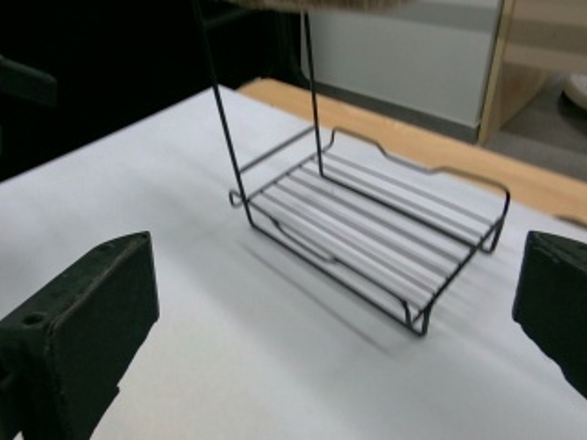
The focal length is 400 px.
Guess how far the rack near x=369, y=228 is from the lens. [millimetres] Format: JSON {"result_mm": 378}
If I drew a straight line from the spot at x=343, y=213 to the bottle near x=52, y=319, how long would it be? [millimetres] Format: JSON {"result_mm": null}
From this vantage point, how far off is the spot at x=171, y=285? [millimetres] Format: JSON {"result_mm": 358}
Along the viewing direction, how far away is the spot at x=257, y=213? [millimetres] Format: JSON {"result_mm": 418}
